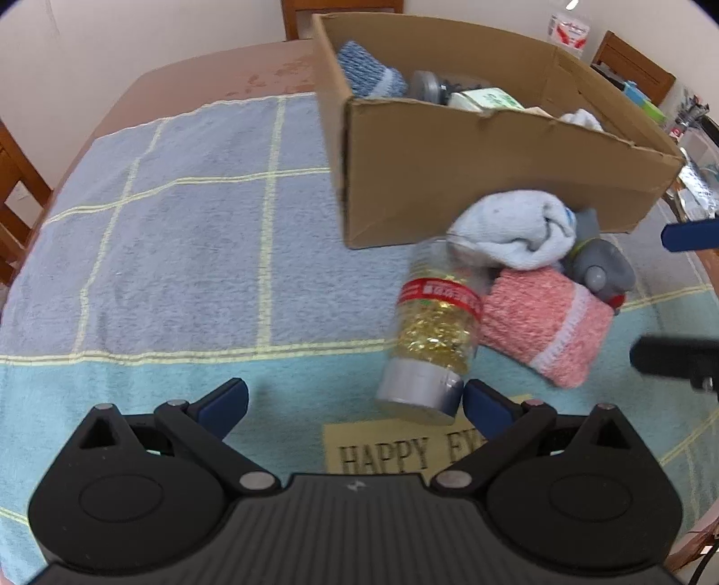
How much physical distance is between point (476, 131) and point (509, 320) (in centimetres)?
9.8

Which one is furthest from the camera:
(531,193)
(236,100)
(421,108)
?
(236,100)

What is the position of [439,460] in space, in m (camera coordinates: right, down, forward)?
(0.043, 0.080, 0.153)

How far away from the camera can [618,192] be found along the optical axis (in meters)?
0.18

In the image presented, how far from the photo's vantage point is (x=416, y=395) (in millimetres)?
129

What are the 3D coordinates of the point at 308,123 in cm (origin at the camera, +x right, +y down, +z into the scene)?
(-4.6, -17.5, 29.2)

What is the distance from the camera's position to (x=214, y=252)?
0.21 metres

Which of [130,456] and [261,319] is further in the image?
[261,319]

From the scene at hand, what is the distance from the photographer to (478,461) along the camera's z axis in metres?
0.07

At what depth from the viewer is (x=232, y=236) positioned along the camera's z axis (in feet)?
0.72

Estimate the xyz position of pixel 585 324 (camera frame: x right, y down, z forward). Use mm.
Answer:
(129, 12, 155)

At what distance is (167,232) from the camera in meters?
0.22

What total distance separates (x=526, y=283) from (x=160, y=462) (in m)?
0.18

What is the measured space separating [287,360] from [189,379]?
58mm

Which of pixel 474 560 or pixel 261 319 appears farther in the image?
pixel 261 319

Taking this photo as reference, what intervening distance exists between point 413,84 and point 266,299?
25.5cm

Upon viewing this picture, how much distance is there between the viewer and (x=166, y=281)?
197 millimetres

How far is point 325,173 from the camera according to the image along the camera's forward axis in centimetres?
25.4

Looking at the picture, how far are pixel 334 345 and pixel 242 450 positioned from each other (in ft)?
0.25

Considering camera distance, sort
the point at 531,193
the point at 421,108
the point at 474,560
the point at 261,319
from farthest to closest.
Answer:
the point at 261,319 → the point at 531,193 → the point at 421,108 → the point at 474,560

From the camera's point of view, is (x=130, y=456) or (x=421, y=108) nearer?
(x=130, y=456)

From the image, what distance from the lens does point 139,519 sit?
41 millimetres
